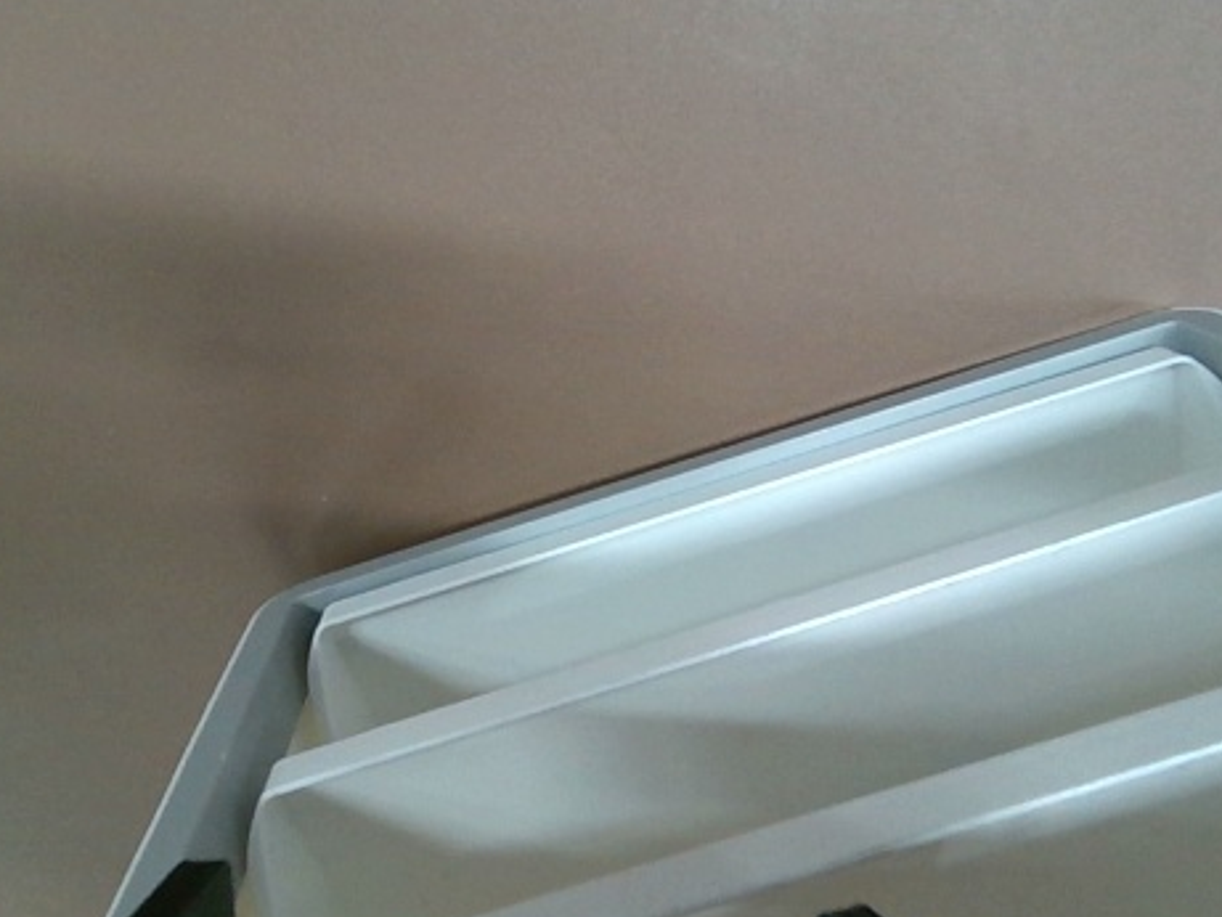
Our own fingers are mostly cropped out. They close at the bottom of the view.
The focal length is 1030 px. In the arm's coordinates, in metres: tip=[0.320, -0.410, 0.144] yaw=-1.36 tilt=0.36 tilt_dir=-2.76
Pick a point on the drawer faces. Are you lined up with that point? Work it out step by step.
Drawer faces: pixel (812, 669)
Going straight down, the gripper lands at: (542, 879)
Error right in the picture ≈ 0.058 m
Error up in the picture ≈ -0.002 m
Picture right, in the arm's axes = (cos(yaw), sin(yaw)) = (cos(-1.36), sin(-1.36)) = (0.209, -0.978)
Picture up, in the arm's axes = (-sin(yaw), cos(yaw)) = (0.978, 0.209)
Move = error right × picture right + error up × picture up = 0.058 × (0.209, -0.978) + (-0.002) × (0.978, 0.209) = (0.010, -0.057) m
Goal = tip + move = (0.320, -0.410) + (0.010, -0.057) = (0.330, -0.467) m
Length of the move = √(0.010² + (-0.057)²) = 0.058 m
Lined up (within 0.02 m)? 0.058 ≥ 0.02, so no
